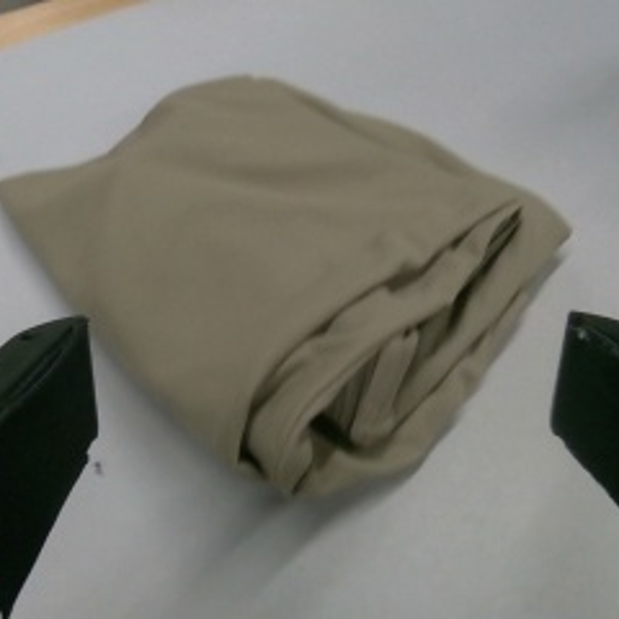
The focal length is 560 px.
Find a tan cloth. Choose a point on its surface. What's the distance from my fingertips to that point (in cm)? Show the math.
Where the fingertips would meet: pixel (311, 346), depth ≈ 11.4 cm
Tan cloth: pixel (295, 261), depth ≈ 17.8 cm
Ahead = object depth - fingertip depth = 17.8 - 11.4 = 6.4 cm
Right of the fingertips ≈ 0.0 cm
Down from the fingertips ≈ -2.3 cm
Distance = √(ahead² + right² + down²) = √(6.4² + 0.0² + (-2.3)²) = 6.8 cm
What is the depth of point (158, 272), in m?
0.183
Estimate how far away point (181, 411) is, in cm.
15.2
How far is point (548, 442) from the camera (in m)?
0.178
